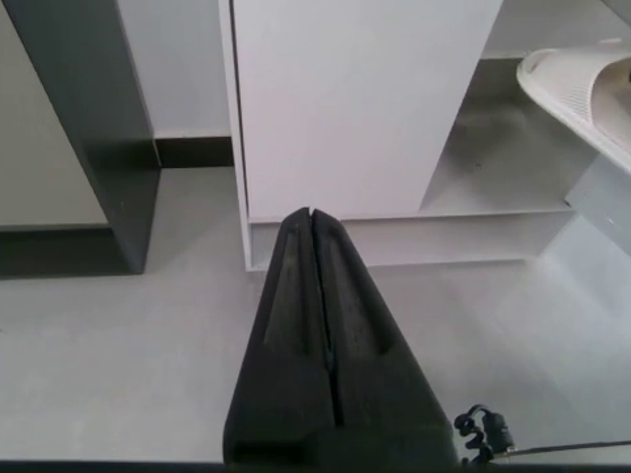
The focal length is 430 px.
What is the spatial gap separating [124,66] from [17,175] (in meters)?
0.214

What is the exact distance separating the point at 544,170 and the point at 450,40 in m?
0.292

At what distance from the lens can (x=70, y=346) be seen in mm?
522

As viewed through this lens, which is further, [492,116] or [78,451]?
[492,116]

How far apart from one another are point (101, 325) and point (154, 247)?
0.441 ft

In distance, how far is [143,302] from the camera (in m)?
0.567

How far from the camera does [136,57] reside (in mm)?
587

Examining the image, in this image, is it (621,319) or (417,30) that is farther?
(621,319)

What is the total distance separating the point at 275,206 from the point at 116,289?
0.260m

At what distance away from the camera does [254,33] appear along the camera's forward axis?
357 mm

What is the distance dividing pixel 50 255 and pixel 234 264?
0.254 m

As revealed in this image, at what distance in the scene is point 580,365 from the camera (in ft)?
1.877

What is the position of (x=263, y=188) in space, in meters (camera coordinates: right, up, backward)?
(-0.060, 0.054, -0.487)

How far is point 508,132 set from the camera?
0.635 m

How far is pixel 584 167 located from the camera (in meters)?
0.541

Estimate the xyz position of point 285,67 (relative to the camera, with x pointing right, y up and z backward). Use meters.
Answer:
(-0.027, 0.150, -0.383)

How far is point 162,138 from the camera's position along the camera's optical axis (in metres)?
0.683

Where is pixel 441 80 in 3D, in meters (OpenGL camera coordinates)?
(0.115, 0.145, -0.413)

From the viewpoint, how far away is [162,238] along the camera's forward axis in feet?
2.069

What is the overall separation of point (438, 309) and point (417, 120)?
273 millimetres
